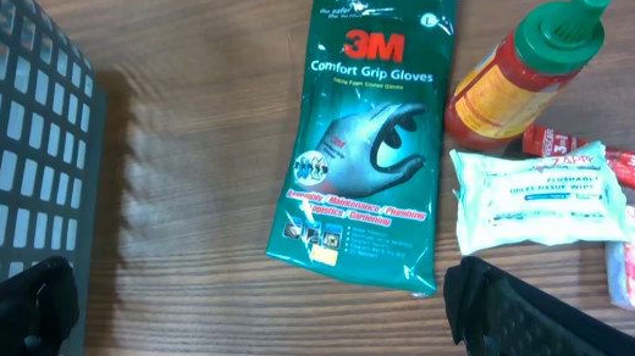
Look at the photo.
Which side of the gripper, from the camera's view, would a correct description put the bottle at <503, 94> on, right or left? Format: JSON
=> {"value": "right"}
If every pixel's x were replaced by width minus x, which side would the bottle at <503, 94> land on, right or left? Format: JSON
=> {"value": "left"}
If the image were flipped top to bottom before planning, on which side, left or right, would the white packet at <550, 201> appear? Format: JSON
=> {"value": "right"}
